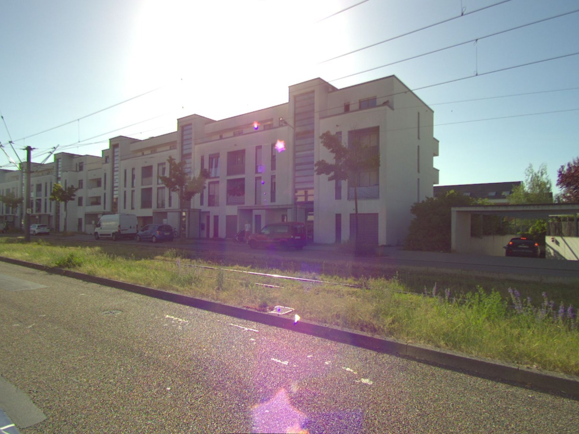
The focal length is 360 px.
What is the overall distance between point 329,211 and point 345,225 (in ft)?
5.65

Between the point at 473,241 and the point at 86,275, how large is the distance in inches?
871

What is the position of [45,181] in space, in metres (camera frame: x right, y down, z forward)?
(-43.52, -6.20, 61.59)

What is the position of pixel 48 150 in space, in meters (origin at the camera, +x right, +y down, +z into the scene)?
(-18.81, -5.07, 26.95)

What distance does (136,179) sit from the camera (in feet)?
148

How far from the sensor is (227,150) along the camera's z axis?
35.5 meters

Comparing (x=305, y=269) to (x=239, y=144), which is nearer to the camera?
(x=305, y=269)

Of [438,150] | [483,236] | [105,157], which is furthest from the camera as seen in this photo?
[105,157]

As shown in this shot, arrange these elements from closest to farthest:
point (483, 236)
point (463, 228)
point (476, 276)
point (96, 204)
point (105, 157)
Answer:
point (476, 276) → point (463, 228) → point (483, 236) → point (105, 157) → point (96, 204)

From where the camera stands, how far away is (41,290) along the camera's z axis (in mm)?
7460

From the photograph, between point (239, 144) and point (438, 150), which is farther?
point (438, 150)

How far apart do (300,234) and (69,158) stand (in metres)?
54.2

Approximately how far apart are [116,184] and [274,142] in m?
27.8

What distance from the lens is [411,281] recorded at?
374 inches

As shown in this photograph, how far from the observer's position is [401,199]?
1119 inches

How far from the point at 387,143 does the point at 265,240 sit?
1138cm

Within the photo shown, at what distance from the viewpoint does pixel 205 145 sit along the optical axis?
37.5 metres

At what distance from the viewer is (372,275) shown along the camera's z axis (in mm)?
10722

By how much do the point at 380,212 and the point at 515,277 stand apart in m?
15.4

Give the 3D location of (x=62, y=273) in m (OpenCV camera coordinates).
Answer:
(-6.26, 1.53, 9.54)

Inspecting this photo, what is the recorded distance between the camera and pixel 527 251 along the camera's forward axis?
73.2 ft

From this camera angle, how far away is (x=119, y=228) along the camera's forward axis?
32.8 meters

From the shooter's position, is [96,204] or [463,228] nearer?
[463,228]
